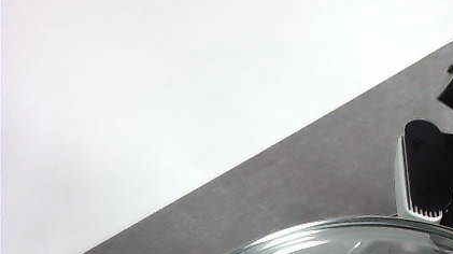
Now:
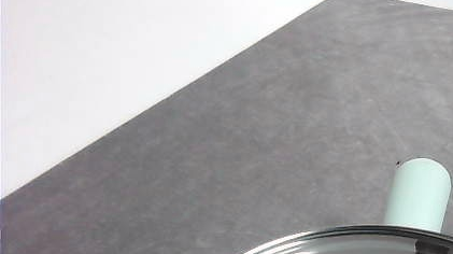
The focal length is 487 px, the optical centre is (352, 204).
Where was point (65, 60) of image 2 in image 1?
[282, 90]
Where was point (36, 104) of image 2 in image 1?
[263, 115]
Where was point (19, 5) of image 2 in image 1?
[267, 59]
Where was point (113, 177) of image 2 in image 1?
[299, 163]
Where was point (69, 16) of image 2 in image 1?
[289, 65]
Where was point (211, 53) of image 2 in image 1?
[361, 84]
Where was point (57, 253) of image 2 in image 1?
[271, 203]
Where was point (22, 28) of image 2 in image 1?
[266, 72]
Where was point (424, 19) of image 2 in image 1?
out of view
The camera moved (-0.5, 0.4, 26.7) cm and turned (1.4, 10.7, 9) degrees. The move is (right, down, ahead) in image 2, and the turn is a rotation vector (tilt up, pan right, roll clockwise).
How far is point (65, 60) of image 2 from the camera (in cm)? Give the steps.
Same point in image 1: (282, 90)
Lens distortion: small
With the camera's turn undone = (282, 90) rotated by (-1.4, -10.7, -9) degrees = (169, 117)
Disparity in x = 169 - 65 = 104 px
Pixels from centre = 169 - 352 = -183 px
Depth = (focal length * move right - pixels from centre * move ahead) / disparity = (487 * (-0.5) - (-183) * 26.7) / 104 = (-243.5 - (-4886.1)) / 104 = 4642.6 / 104 = 44.6 cm
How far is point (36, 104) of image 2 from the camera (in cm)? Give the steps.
Same point in image 1: (263, 115)
Lens distortion: small
With the camera's turn undone = (263, 115) rotated by (-1.4, -10.7, -9) degrees = (153, 146)
Disparity in x = 153 - 36 = 117 px
Pixels from centre = 153 - 352 = -199 px
Depth = (focal length * move right - pixels from centre * move ahead) / disparity = (487 * (-0.5) - (-199) * 26.7) / 117 = (-243.5 - (-5313.3)) / 117 = 5069.8 / 117 = 43.3 cm
